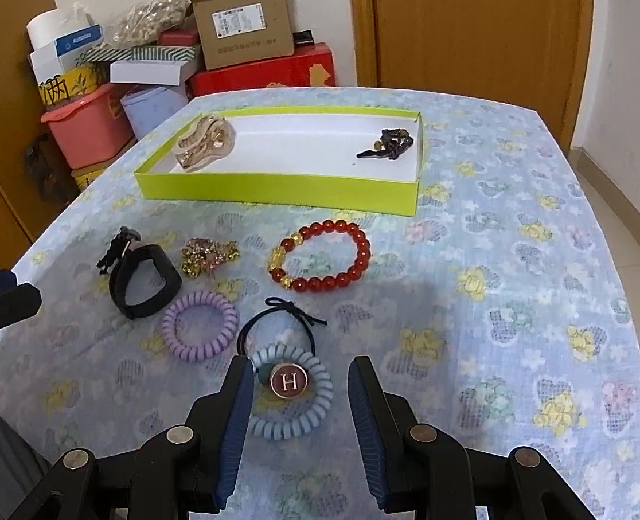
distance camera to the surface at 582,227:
26 cm
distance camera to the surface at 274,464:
15 cm
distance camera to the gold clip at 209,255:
26 cm
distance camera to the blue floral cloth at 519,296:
21 cm
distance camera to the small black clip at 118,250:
27 cm
